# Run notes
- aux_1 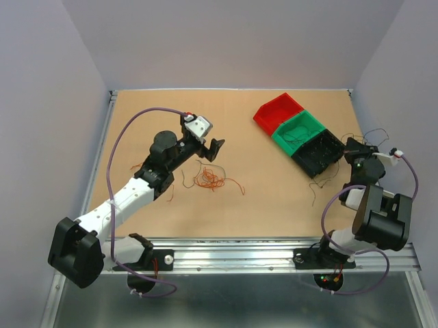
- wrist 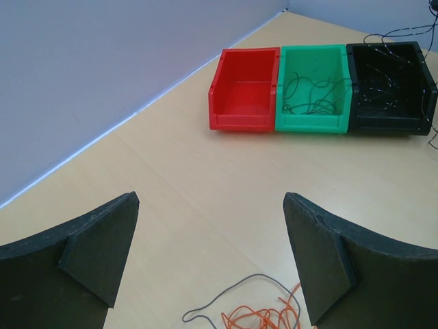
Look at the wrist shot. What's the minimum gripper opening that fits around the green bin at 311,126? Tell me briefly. Side to side, the width of the green bin at 311,126 is about 4.7 inches.
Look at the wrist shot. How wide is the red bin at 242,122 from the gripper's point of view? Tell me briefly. Width-wise, the red bin at 242,122 comes in at 4.7 inches.
